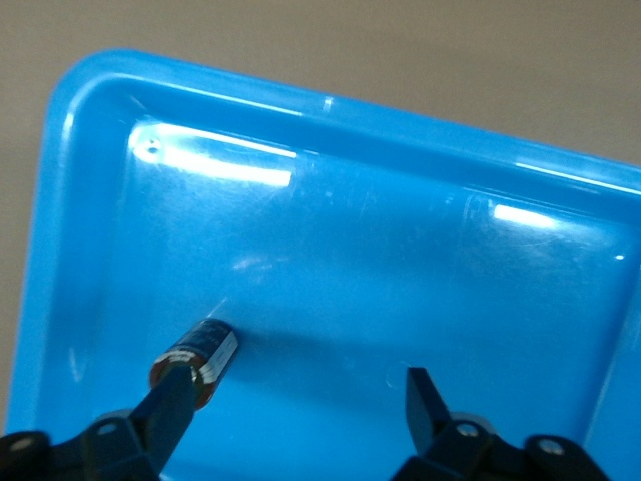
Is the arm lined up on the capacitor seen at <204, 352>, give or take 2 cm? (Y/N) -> N
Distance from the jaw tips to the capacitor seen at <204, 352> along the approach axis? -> 0.5 in
